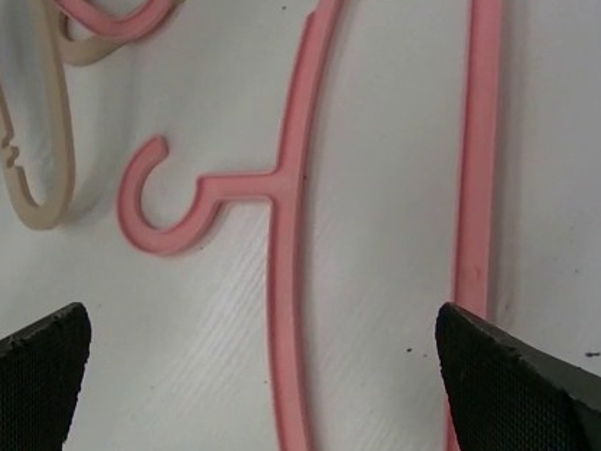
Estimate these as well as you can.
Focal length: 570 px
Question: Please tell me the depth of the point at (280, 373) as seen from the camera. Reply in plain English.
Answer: I'd estimate 28.6 cm.

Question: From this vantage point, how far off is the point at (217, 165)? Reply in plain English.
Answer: The camera is 33.7 cm from the point at (217, 165).

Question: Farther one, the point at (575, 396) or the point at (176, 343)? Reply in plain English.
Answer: The point at (176, 343).

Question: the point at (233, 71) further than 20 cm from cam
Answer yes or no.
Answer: yes

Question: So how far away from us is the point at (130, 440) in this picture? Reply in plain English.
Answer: About 32.0 cm from the camera.

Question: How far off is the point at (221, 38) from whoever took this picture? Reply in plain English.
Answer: Around 35.6 cm.

